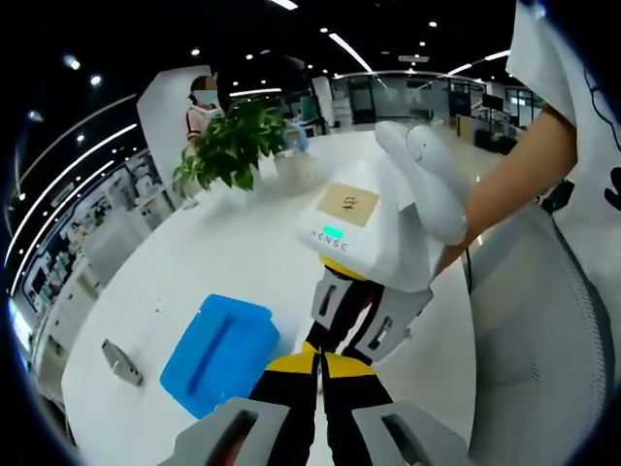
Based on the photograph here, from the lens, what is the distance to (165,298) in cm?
38.0

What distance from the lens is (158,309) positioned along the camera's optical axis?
1.171ft

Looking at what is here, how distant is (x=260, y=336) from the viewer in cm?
23.1

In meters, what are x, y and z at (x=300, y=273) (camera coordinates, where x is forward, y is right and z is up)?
(0.360, -0.037, -0.039)

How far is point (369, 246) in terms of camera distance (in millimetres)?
76

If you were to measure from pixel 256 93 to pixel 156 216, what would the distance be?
3.67m

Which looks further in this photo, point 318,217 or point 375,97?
point 375,97

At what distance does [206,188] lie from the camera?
1.961 feet

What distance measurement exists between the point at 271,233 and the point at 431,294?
420mm

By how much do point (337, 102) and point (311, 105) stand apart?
4067 millimetres

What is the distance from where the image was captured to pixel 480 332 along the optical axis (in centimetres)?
20.4

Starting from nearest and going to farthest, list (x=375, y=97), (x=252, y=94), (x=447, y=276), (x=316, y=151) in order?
1. (x=447, y=276)
2. (x=316, y=151)
3. (x=252, y=94)
4. (x=375, y=97)

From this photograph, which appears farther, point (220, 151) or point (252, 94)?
point (252, 94)

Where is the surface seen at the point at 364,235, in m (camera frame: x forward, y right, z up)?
(0.077, 0.017, 0.006)

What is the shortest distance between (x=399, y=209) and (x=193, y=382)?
1.112ft

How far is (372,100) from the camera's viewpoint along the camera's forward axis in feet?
13.91

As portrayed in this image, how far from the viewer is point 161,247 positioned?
0.60m

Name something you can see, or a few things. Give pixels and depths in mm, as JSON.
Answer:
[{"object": "potted plant", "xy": [234, 146], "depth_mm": 448}, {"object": "container", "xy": [218, 354], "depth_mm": 256}]
